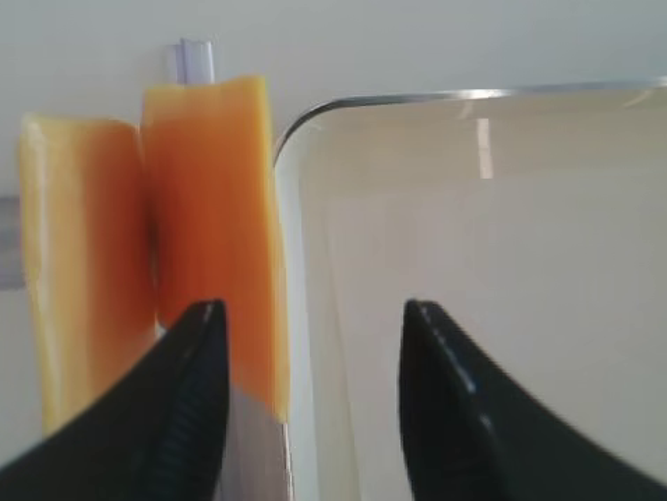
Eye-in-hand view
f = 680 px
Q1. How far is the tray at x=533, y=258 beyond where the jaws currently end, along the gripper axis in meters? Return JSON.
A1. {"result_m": 0.12}

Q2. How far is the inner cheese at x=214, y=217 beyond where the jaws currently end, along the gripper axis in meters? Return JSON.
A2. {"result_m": 0.06}

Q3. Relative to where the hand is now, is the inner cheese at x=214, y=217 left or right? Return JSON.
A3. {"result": "left"}

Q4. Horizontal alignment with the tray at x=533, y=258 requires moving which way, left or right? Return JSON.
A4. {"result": "right"}

